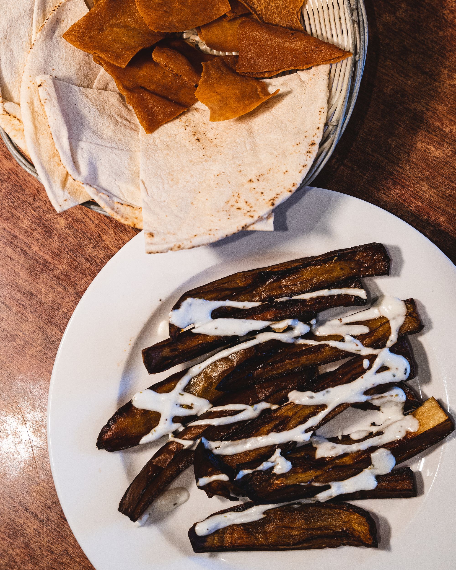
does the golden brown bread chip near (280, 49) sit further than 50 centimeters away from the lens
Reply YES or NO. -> NO
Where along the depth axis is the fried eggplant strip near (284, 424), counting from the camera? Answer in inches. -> It's 14 inches away.
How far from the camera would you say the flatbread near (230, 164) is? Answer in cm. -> 33 centimeters, roughly.
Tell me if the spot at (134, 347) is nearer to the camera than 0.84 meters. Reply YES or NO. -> YES
